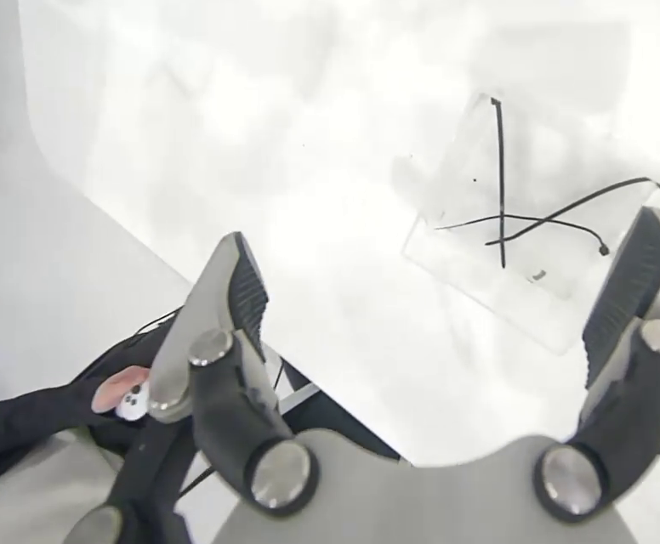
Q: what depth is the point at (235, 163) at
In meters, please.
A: It's roughly 0.286 meters from the lens.
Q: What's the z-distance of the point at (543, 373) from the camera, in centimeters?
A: Looks like 21.2 centimeters.
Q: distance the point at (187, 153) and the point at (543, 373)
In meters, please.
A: Around 0.292 meters, point to point.
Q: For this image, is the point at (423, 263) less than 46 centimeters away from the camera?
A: Yes
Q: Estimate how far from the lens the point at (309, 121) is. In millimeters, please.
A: It's about 231 millimeters away.
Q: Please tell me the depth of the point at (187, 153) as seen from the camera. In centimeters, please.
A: That's 31.1 centimeters.
